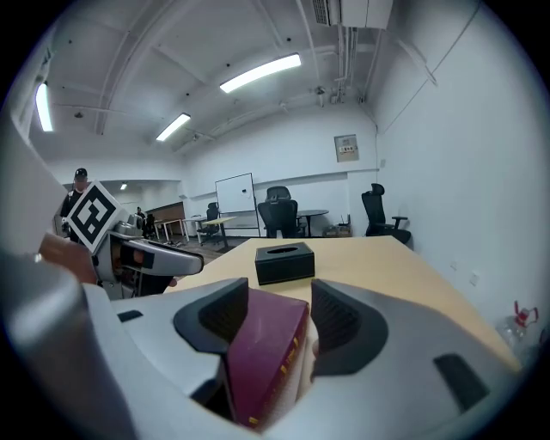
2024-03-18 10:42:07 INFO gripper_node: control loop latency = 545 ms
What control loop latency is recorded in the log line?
545 ms
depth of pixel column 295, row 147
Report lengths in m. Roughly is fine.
Somewhere near 2.6 m.
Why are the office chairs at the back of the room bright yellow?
The office chairs at the back of the room are not bright yellow; they are black.
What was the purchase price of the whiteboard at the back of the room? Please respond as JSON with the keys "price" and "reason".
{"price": null, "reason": "The purchase price cannot be determined from the photo."}
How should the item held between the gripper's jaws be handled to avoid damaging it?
It should be held with gentle, even pressure so that its cover and edges are not crushed.
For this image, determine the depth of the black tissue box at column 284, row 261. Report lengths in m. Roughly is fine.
Somewhere near 0.4 m.
